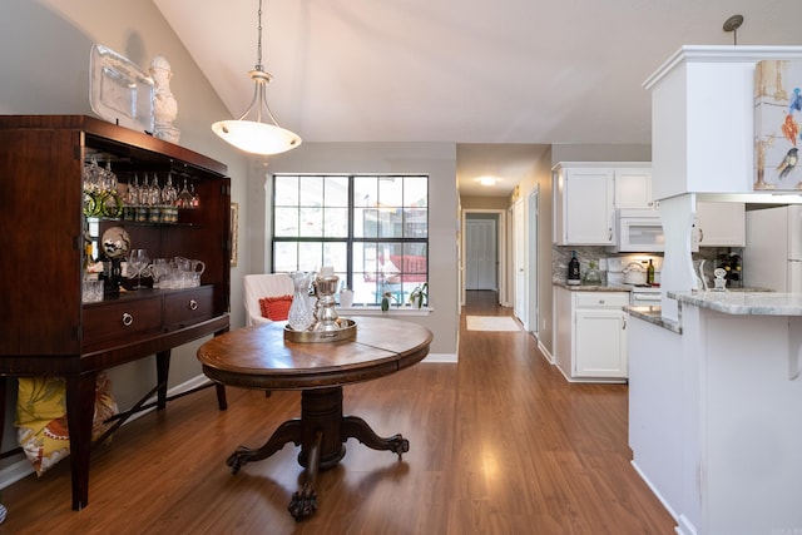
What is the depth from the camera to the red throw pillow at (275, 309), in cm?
332.4
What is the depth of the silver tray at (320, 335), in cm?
181.4
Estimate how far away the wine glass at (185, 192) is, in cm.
260.0
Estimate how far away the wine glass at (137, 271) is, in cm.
234.6
